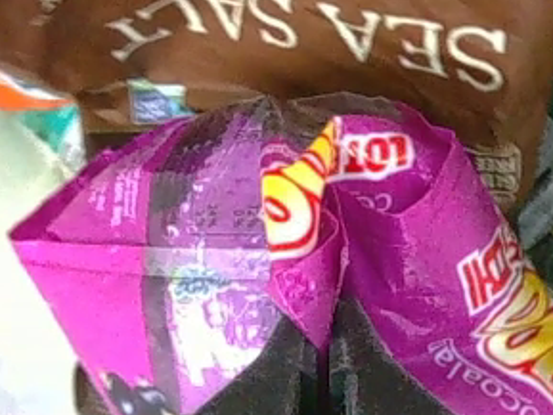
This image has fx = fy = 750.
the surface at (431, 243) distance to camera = 14.0 cm
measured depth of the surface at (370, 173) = 13.3 cm
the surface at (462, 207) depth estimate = 14.2 cm
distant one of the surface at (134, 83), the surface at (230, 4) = The surface at (134, 83)
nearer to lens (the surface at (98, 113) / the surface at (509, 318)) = The surface at (509, 318)
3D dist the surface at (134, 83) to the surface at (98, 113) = 1.8 cm
